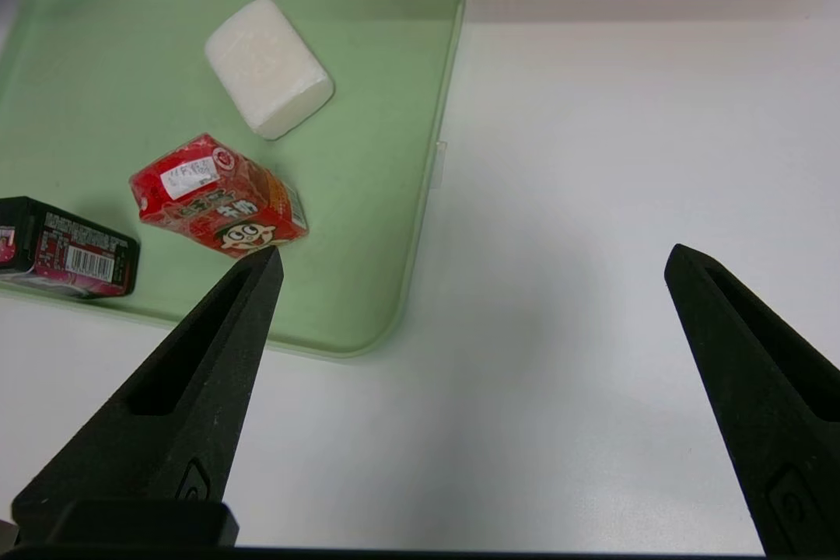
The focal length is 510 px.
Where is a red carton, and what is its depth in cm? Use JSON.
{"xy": [211, 197], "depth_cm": 24.1}
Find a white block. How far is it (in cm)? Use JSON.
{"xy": [271, 72], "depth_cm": 31.9}
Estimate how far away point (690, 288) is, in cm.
10.5
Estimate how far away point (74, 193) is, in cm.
37.0
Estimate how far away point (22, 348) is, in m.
0.350
